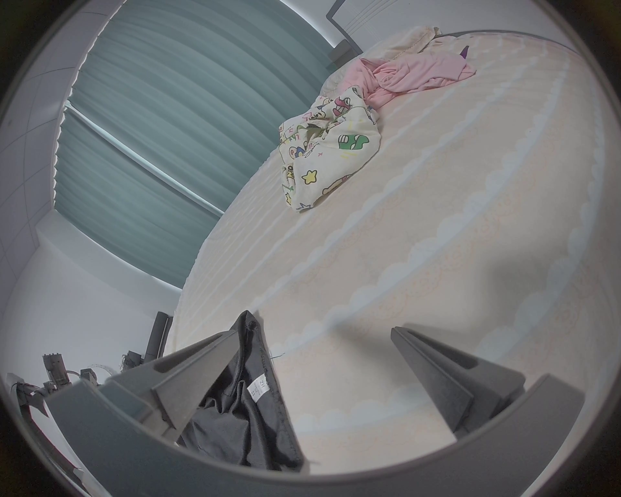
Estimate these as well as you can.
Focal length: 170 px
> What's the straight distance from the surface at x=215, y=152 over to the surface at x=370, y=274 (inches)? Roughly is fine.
64 inches.
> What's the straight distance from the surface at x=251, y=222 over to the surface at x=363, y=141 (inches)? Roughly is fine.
14 inches.
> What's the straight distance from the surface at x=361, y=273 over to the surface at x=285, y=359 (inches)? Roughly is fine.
4 inches.
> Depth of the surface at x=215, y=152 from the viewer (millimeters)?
1213 millimeters.
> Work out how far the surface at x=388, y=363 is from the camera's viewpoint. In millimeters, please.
89 millimeters.
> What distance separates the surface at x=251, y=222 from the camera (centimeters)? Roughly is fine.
47 centimeters.
